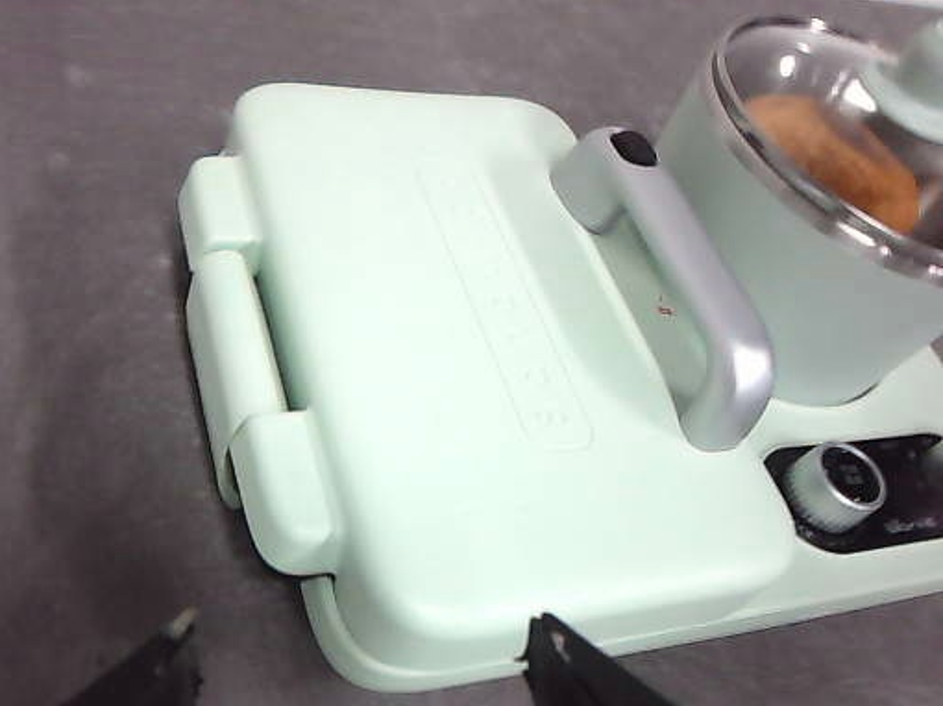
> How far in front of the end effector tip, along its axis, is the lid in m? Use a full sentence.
The approach depth from the fingertips to the lid is about 0.291 m.
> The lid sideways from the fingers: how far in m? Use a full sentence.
The side offset from the fingertips to the lid works out to 0.206 m to the right.
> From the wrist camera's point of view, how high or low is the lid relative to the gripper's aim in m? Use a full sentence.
On the wrist cam picture, the lid is away from where the fingers aim, vertically, by 0.075 m up.
